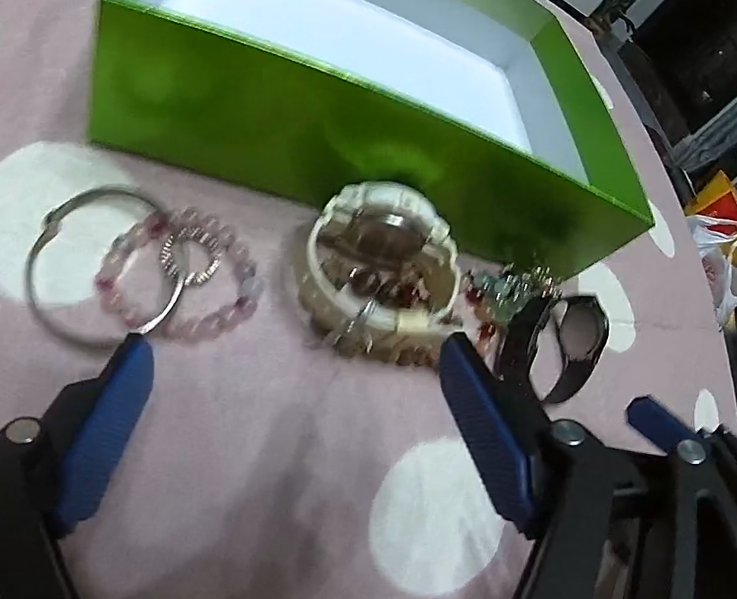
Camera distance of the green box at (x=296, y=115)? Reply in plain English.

About 149 mm from the camera.

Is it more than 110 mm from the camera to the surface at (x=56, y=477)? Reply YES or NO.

NO

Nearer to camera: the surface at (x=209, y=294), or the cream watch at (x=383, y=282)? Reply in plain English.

The surface at (x=209, y=294) is closer.

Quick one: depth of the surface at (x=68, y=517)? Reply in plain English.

The surface at (x=68, y=517) sits about 62 mm away.

